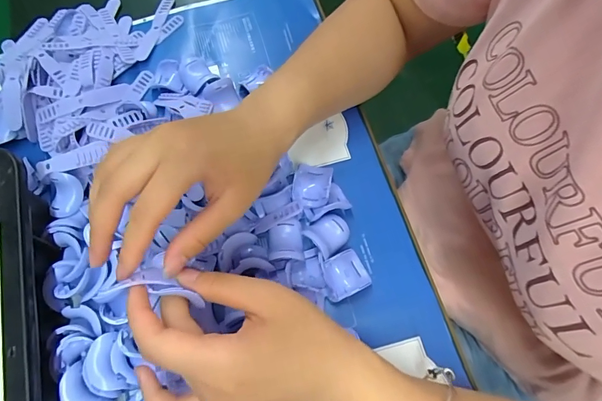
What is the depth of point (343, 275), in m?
0.295
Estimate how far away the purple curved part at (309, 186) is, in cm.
32.8
